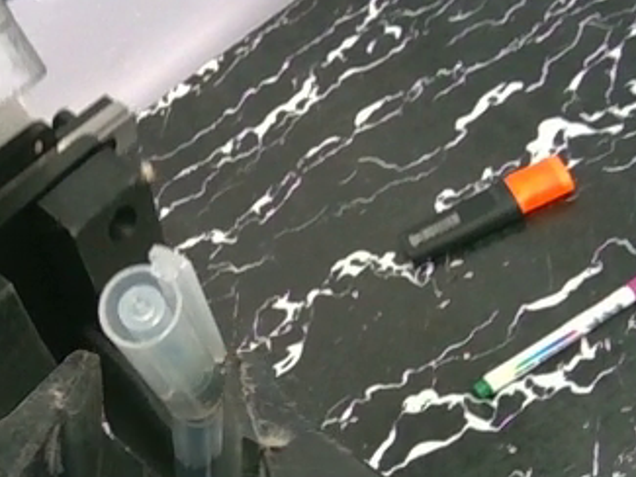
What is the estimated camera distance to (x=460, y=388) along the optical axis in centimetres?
49.6

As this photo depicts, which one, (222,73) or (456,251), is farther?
(222,73)

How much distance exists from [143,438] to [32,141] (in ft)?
0.254

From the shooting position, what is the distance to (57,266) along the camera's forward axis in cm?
17.6

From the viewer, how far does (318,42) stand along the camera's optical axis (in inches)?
26.77

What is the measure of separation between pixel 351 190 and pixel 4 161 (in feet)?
1.425

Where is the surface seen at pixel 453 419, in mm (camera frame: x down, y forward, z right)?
(102, 487, 74)

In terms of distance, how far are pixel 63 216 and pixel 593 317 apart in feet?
1.269

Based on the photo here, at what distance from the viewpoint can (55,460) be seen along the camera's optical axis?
0.111 m

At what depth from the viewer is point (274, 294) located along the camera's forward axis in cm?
56.7

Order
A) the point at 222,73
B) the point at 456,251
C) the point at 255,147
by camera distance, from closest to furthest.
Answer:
the point at 456,251
the point at 255,147
the point at 222,73

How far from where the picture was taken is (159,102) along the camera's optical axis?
0.704 m

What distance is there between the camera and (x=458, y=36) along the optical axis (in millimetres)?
637

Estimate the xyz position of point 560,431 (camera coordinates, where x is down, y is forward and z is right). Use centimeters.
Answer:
(10.3, 46.6, 12.6)

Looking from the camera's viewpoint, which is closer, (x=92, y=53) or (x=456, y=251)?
(x=456, y=251)

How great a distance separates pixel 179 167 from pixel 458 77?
8.53 inches

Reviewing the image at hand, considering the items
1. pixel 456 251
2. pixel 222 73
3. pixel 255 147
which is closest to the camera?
pixel 456 251

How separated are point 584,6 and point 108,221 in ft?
1.715

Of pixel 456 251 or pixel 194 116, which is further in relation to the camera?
pixel 194 116

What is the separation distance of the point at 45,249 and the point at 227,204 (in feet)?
1.476

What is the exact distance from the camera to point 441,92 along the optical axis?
61.4 cm

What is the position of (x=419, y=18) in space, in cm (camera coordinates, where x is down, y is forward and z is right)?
(-16.5, 65.8, 7.3)

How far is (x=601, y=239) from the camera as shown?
519 mm
